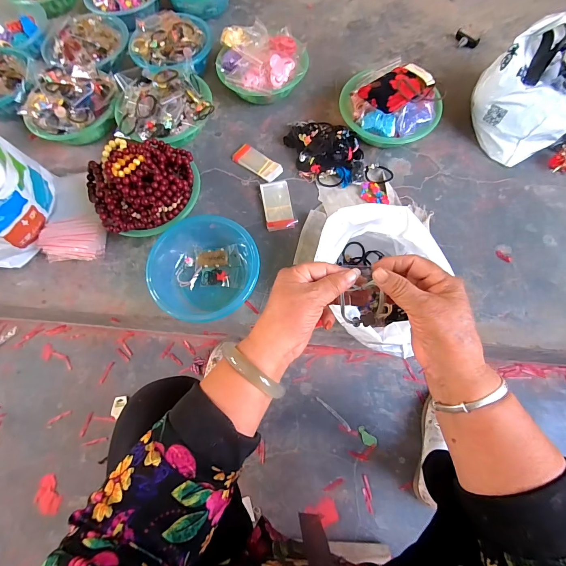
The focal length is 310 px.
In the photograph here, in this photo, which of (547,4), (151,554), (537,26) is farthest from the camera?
(547,4)

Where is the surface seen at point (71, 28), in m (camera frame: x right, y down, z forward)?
(-0.591, -0.709, 0.862)

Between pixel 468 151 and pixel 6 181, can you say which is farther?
pixel 468 151

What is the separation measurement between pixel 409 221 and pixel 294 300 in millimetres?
369

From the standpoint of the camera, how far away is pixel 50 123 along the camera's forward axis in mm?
754

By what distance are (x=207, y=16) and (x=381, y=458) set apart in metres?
1.353

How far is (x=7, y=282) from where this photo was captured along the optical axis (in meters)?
0.718

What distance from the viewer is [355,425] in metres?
0.753

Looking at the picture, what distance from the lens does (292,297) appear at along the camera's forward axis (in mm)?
290

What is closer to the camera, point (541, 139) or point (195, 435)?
point (195, 435)

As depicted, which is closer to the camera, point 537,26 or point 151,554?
point 151,554

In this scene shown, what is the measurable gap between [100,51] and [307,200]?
72.0 cm

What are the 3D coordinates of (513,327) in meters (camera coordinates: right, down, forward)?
(0.473, 0.091, 0.633)

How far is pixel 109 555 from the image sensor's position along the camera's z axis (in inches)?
8.75

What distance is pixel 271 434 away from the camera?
0.762 metres

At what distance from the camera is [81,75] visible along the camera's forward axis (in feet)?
2.466

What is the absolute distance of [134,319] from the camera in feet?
2.264

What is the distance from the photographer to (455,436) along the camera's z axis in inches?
11.00

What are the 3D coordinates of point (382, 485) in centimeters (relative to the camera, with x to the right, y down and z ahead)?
(23.1, 46.7, 71.4)

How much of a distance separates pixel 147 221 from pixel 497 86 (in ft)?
2.753

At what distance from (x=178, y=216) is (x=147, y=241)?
112 mm

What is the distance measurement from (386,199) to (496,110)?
332 mm

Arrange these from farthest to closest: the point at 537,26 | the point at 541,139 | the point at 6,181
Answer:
1. the point at 541,139
2. the point at 537,26
3. the point at 6,181
